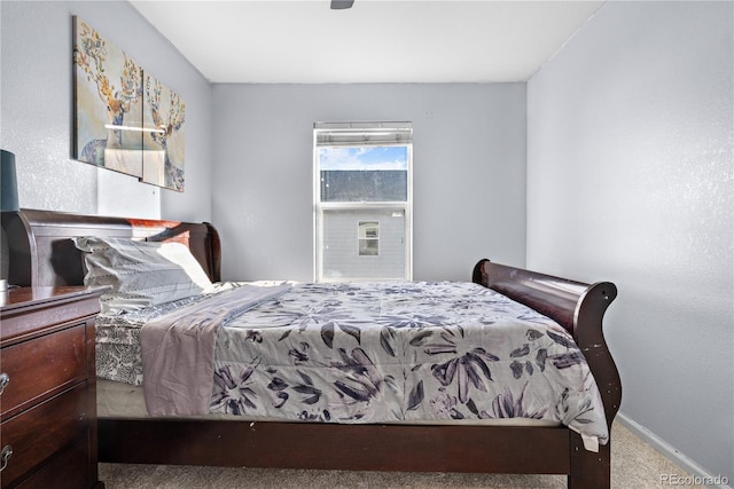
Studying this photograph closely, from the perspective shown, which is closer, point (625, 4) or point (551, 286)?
point (551, 286)

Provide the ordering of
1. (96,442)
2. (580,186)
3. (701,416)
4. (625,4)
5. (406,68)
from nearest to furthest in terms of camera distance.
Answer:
(96,442)
(701,416)
(625,4)
(580,186)
(406,68)

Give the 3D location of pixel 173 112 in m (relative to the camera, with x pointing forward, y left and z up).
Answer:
(2.69, 1.47, 1.00)

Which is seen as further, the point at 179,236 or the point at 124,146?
the point at 179,236

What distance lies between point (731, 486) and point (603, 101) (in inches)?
80.2

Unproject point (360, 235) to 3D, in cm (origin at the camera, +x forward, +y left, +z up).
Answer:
(352, 6, 9)

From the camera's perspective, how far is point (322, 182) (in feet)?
11.4

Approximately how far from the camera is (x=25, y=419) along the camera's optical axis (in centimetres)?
102

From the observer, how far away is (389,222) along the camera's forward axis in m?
3.50

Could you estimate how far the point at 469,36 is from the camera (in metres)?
2.59

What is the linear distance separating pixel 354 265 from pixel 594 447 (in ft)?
8.22

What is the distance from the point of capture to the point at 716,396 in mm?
1473

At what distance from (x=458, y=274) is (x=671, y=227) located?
186cm

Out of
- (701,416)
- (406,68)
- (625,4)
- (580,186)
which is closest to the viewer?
(701,416)

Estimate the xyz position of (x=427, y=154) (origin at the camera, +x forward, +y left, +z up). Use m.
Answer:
(3.39, -0.58, 0.87)

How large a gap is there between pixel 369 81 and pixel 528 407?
9.81 feet

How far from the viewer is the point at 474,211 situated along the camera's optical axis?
3400mm

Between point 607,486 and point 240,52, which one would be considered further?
point 240,52

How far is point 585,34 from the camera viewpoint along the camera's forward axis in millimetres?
2449

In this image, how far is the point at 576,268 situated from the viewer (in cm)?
252

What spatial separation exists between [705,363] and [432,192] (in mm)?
2296

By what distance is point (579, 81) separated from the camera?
2.52m

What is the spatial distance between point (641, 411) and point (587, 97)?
1962 mm
